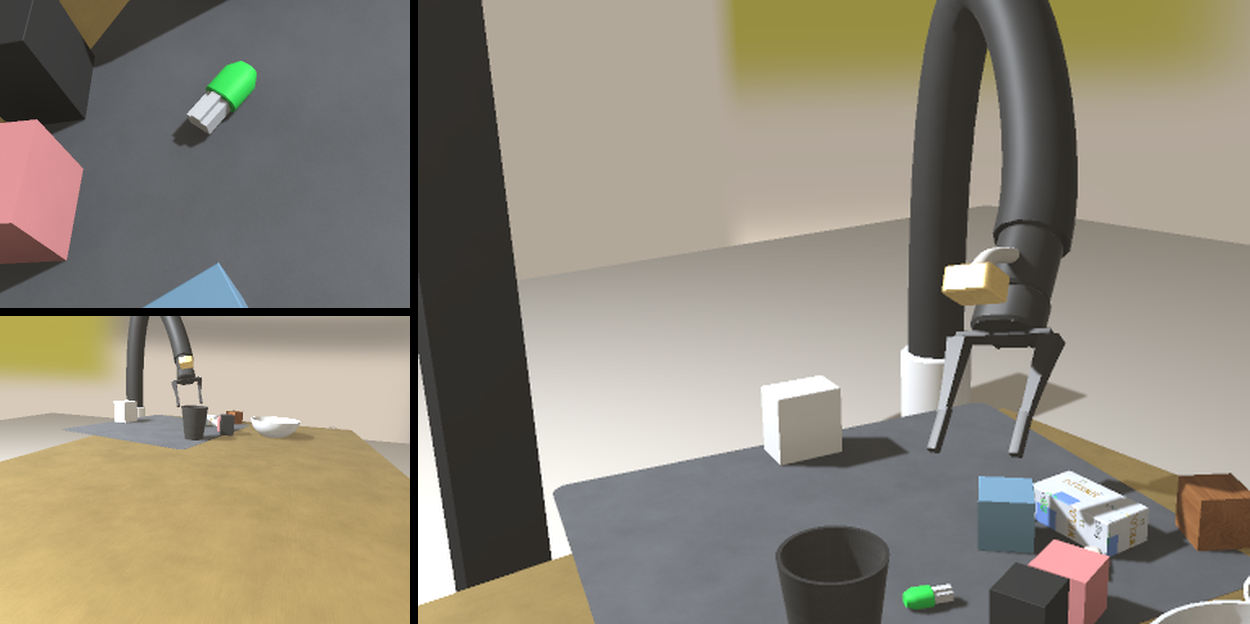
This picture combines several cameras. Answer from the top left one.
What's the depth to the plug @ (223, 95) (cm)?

22.3 cm

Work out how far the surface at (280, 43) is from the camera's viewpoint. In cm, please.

24.6 cm

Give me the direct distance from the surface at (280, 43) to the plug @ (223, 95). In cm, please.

4.6 cm

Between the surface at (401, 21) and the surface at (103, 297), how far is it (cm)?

17.7 cm

